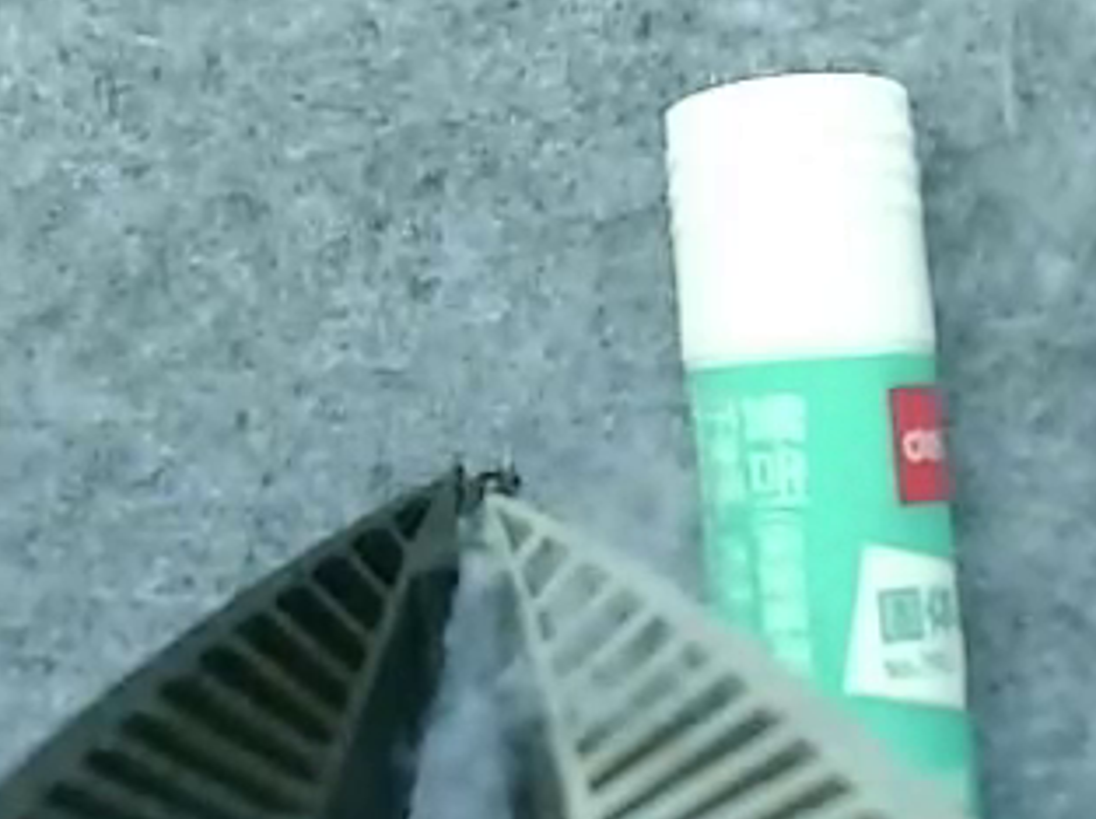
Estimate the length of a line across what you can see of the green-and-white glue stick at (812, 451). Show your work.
Physical span ≈ 1.9 cm
Edge pixels: (699, 463), (946, 437)
Span in the image = √((946 - 699)² + (463 - 437)²) = 248 px
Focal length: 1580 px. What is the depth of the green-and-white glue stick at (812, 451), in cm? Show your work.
Depth = focal length · physical span / span in the image = 1580 · 1.9 / 248 = 12.1 cm
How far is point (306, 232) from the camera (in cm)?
14.3
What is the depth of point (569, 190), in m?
0.140
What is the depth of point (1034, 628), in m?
0.129
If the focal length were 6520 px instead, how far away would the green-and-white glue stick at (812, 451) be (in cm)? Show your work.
Depth = focal length · physical span / span in the image = 6520 · 1.9 / 248 = 50.0 cm
